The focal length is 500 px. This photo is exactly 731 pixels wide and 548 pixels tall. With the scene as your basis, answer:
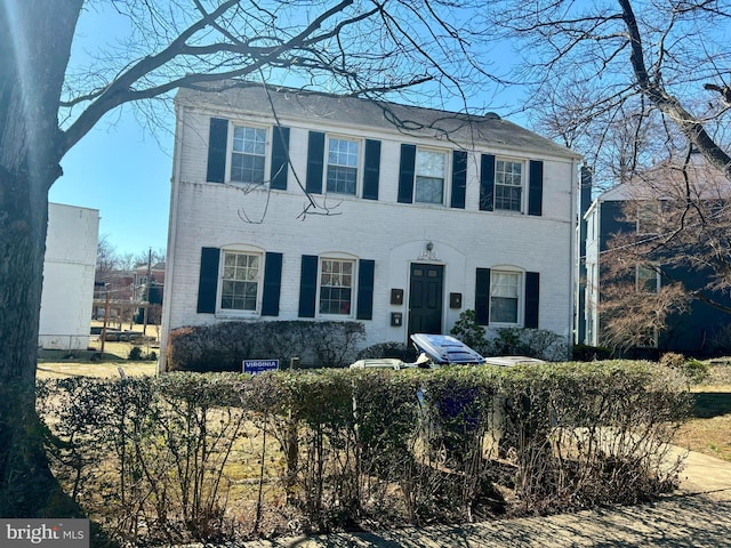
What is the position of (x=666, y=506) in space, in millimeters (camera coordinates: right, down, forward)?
(2753, 2126, 4594)

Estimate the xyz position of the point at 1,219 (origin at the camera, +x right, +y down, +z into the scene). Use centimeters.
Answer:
(-291, -43, 402)

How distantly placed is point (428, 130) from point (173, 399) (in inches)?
471

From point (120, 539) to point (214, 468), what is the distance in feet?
2.41

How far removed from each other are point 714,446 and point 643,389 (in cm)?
327

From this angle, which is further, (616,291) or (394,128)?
(616,291)

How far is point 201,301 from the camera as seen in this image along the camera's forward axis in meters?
12.0

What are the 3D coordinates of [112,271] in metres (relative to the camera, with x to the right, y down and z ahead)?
(-23.25, -0.26, 46.16)

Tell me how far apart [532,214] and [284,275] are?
24.2 feet

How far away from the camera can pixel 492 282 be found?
14375mm

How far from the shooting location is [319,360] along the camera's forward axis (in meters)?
12.3

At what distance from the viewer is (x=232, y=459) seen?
4.85 meters

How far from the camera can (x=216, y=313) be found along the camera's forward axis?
39.7ft

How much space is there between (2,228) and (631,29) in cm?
795

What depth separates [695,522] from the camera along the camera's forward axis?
14.0 feet

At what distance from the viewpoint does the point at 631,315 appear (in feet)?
51.3

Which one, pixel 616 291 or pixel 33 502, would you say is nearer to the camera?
pixel 33 502

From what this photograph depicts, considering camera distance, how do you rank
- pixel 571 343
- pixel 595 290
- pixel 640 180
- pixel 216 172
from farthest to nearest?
pixel 595 290
pixel 571 343
pixel 216 172
pixel 640 180

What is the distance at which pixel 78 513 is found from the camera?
343 centimetres

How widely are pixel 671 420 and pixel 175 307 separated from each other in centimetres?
1027

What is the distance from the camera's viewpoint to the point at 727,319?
18.5 metres

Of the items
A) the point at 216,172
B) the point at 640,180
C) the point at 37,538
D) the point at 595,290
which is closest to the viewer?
the point at 37,538

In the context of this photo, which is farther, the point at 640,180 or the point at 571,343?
the point at 571,343
